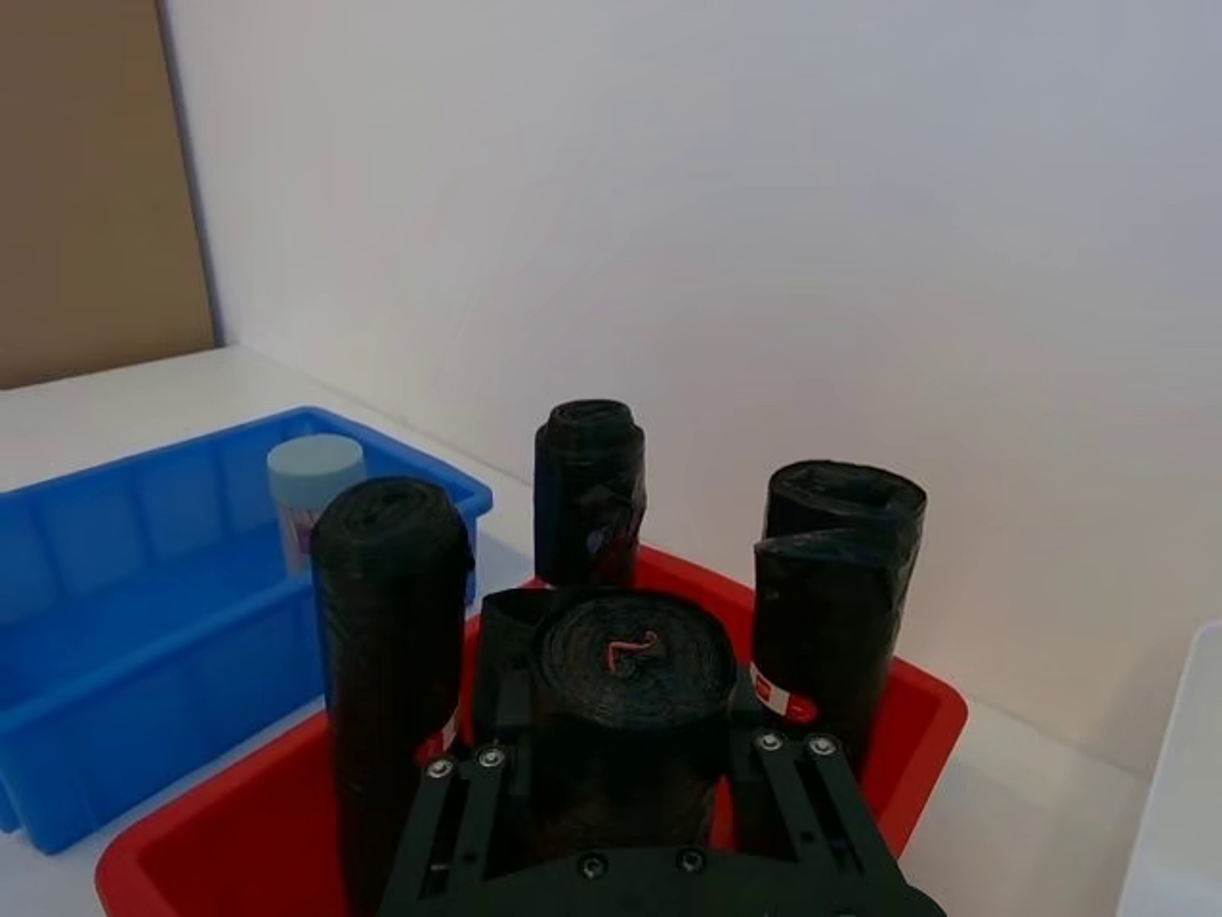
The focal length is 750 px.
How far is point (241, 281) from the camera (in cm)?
75.1
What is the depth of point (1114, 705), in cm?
34.4
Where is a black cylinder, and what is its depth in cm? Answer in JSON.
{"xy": [388, 545], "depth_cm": 18.6}
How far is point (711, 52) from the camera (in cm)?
37.0
